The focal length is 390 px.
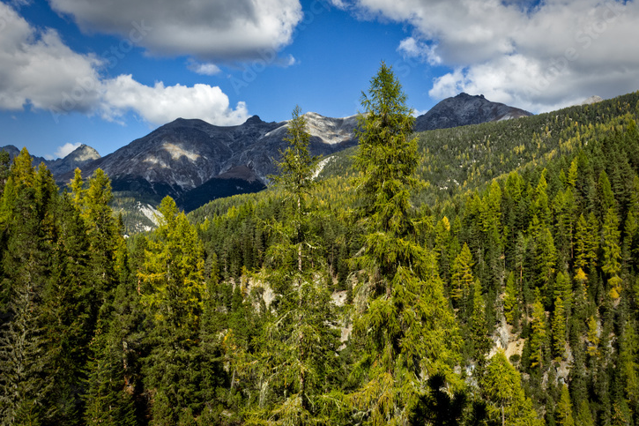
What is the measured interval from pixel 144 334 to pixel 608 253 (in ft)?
236

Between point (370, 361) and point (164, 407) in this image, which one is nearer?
point (370, 361)

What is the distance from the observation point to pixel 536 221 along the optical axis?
76817mm

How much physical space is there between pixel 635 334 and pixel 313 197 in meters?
65.9

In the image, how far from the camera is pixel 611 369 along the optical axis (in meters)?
53.5

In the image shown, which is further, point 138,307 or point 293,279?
point 138,307

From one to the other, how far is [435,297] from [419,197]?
367 centimetres

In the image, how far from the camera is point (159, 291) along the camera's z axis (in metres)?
31.1

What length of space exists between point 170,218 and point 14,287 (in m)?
13.0

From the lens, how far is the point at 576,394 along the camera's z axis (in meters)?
53.4

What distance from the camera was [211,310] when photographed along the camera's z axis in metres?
34.6

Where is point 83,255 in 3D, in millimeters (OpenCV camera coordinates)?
(-19634, 3575, 33044)

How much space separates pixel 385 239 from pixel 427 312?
2.51 metres

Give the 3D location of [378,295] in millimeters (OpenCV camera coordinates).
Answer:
(1917, 2675, 12368)

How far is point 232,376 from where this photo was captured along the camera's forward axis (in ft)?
132

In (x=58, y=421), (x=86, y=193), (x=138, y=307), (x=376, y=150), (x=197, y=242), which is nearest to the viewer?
(x=376, y=150)

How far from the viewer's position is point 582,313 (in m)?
61.7

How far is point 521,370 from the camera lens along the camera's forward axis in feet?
198

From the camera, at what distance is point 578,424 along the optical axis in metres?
48.2

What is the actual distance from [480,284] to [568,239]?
1943 cm

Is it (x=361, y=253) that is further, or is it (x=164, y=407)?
(x=164, y=407)

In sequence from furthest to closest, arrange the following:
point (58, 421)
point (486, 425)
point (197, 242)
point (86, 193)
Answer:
point (197, 242)
point (86, 193)
point (58, 421)
point (486, 425)

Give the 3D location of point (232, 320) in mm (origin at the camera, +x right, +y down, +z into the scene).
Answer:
(-9606, 11991, 43260)
